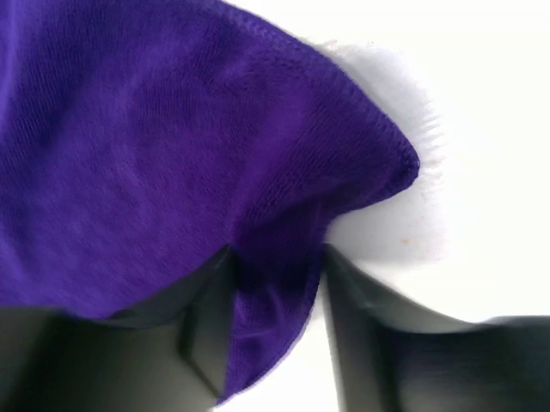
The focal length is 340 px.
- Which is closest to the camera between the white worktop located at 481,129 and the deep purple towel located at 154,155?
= white worktop
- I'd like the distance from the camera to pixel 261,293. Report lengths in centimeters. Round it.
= 16
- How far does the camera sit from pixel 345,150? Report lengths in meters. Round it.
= 0.12
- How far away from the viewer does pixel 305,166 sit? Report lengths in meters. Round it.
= 0.13
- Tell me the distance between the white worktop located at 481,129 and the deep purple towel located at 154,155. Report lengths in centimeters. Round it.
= 13
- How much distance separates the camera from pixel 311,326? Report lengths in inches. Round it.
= 7
